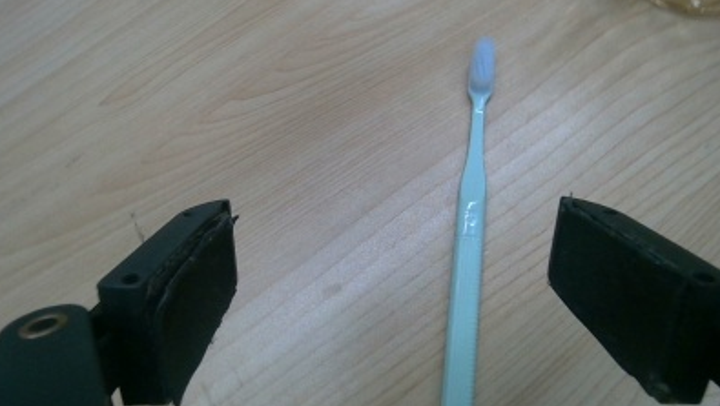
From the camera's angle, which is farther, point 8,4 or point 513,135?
point 8,4

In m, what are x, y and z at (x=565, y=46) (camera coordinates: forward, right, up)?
(0.208, 0.109, 0.083)

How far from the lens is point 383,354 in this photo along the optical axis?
175 mm

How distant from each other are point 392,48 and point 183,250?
185 millimetres

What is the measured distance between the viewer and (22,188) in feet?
0.75

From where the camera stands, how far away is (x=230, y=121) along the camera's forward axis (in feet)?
0.73

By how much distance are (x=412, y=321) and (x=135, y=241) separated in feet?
0.49

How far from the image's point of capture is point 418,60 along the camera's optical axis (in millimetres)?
218

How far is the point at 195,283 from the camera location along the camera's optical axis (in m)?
0.08

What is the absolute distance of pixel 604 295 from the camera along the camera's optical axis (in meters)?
0.09

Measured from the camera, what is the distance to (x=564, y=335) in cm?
16.7

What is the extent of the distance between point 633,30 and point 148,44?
28.3 cm

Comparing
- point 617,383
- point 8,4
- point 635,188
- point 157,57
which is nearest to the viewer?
point 617,383

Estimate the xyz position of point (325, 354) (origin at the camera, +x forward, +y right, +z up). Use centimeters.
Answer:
(17.8, -1.6, -6.8)

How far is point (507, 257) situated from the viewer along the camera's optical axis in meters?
0.18

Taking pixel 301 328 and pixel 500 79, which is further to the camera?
pixel 500 79

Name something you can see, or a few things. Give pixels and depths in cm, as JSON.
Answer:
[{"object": "toothbrush", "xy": [469, 243], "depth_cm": 17.9}]

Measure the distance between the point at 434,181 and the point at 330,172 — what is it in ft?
0.17
